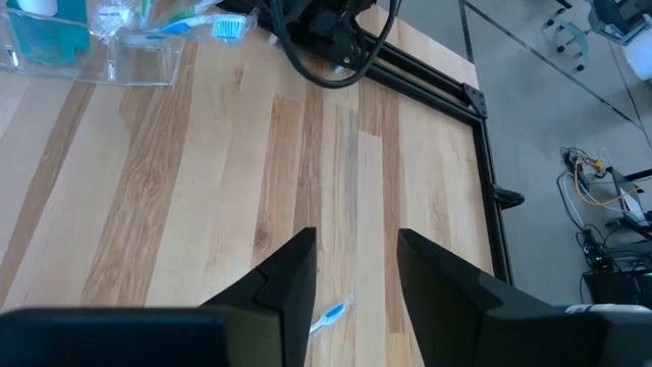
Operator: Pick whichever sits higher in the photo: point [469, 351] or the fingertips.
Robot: The fingertips
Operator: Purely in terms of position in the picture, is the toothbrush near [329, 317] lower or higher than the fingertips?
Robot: Lower
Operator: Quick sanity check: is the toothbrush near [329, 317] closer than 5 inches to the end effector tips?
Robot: No
